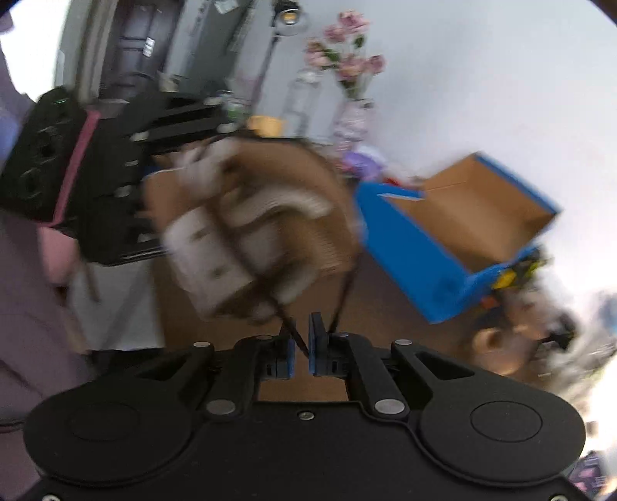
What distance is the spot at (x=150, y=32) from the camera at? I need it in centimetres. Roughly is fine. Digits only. 215
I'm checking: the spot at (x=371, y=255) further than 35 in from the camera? Nope.
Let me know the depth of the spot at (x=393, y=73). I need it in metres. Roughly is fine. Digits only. 0.88
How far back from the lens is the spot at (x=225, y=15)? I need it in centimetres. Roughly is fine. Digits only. 185
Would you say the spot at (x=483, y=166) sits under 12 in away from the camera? Nope.
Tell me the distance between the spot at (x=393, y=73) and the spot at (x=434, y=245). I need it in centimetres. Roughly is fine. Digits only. 82
